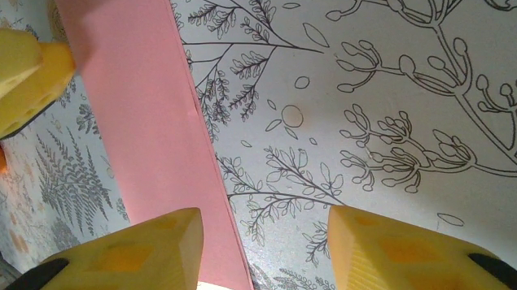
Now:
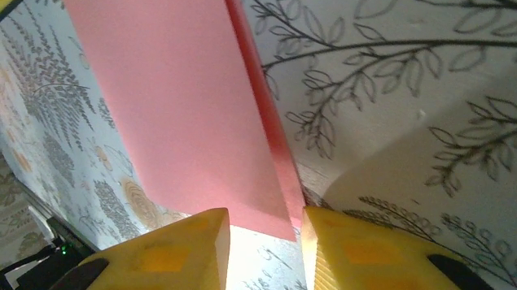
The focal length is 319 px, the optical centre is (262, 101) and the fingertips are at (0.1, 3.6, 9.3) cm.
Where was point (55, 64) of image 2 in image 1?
[84, 170]
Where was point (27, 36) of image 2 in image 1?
[62, 147]
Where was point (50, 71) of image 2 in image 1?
[77, 173]
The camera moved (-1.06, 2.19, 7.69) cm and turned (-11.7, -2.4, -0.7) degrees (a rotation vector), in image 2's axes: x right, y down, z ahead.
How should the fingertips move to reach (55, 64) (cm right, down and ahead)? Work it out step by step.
Same point in image 1: (84, 170)
Lens distortion: small
Corrected for the turn = (84, 170) rotated by (11.7, 2.4, 0.7) degrees = (104, 101)
Shift in x = 104 − 55 = 49 px
Pixels from centre = 104 − 262 = -158 px
Depth = (focal length × move right − pixels from centre × move ahead) / shift = (319 × (-1.06) − (-158) × 7.69) / 49 = (-338.14 − (-1215.02)) / 49 = 876.88 / 49 = 17.9 cm
Right of the camera = (x − centre x) × depth / focal length = (55 − 262) × 17.9 / 319 = -11.6 cm
Down from the camera = (y − centre y) × depth / focal length = (64 − 101) × 17.9 / 319 = -2.1 cm
Offset = (right, down, depth) − fingertips = (-11.6, -2.1, 17.9) − (0.1, 3.6, 9.3) = (-11.7, -5.7, 8.6) cm
Would closing now pinch that exact spot? no
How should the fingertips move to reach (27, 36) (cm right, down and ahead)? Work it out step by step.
Same point in image 1: (62, 147)
Lens distortion: small
Corrected for the turn = (62, 147) rotated by (11.7, 2.4, 0.7) degrees = (81, 79)
Shift in x = 81 − 27 = 54 px
Pixels from centre = 81 − 262 = -181 px
Depth = (focal length × move right − pixels from centre × move ahead) / shift = (319 × (-1.06) − (-181) × 7.69) / 54 = (-338.14 − (-1391.89)) / 54 = 1053.75 / 54 = 19.5 cm
Right of the camera ≈ -14.6 cm
Down from the camera ≈ -4.0 cm
Offset = (right, down, depth) − fingertips = (-14.6, -4.0, 19.5) − (0.1, 3.6, 9.3) = (-14.7, -7.6, 10.2) cm
Would closing now pinch that exact spot? no
